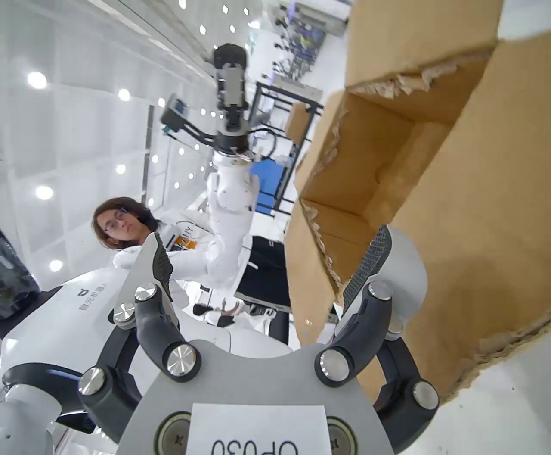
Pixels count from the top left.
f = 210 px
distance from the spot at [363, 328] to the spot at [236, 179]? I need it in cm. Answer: about 39.0 cm
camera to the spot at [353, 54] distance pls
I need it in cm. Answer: about 31.7 cm
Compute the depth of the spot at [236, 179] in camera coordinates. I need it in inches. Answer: about 16.8 in
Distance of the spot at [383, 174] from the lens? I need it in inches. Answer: about 17.8 in
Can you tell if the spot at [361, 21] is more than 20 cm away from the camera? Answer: yep
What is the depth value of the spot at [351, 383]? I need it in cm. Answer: about 6.1 cm
